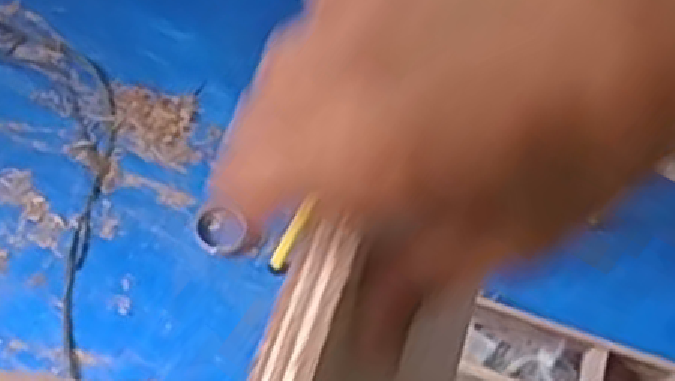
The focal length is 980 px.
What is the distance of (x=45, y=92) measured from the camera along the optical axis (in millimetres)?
1553

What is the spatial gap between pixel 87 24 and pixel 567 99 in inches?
57.33

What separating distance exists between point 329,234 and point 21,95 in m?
1.365

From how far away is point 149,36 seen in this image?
160.8cm

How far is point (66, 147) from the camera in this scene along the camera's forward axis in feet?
5.005

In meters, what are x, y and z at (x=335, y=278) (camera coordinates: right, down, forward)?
(-0.001, 0.025, 0.288)

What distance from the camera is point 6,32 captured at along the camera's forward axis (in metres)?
1.581

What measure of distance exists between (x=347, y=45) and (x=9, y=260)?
1.293 metres

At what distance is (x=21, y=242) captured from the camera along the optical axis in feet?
4.808

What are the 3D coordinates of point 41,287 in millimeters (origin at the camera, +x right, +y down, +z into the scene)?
(-448, 148, 1446)

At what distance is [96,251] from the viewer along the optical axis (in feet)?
4.817

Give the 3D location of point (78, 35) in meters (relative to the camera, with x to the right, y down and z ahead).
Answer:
(-0.436, -0.262, 1.596)

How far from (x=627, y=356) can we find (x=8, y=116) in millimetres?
988

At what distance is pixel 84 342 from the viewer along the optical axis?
4.625 ft

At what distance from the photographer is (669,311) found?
1.487 m

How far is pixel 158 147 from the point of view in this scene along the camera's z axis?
153.8 cm

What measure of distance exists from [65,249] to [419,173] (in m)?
1.282
